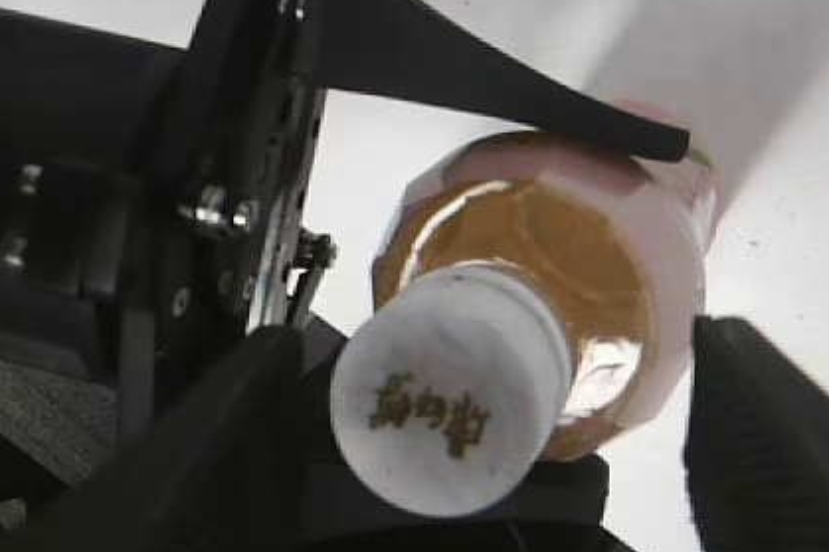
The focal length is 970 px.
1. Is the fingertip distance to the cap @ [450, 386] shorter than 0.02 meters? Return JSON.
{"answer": true}
